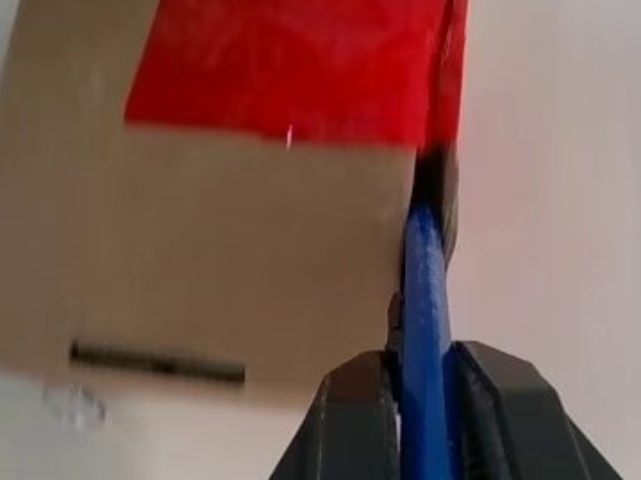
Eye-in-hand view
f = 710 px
closer one? the blue cutter located at <427, 416> / the spot at pixel <245, 52>
Answer in a sentence.
Answer: The blue cutter located at <427, 416> is closer.
Which lies at the greater depth: the spot at pixel <304, 450> or the spot at pixel <234, 82>? Answer in a sentence.
Answer: I'd go with the spot at pixel <234, 82>.
Can you tell how far the spot at pixel <361, 172> is from the camera, in m? Answer in a sentence.
Answer: It's about 0.13 m away.
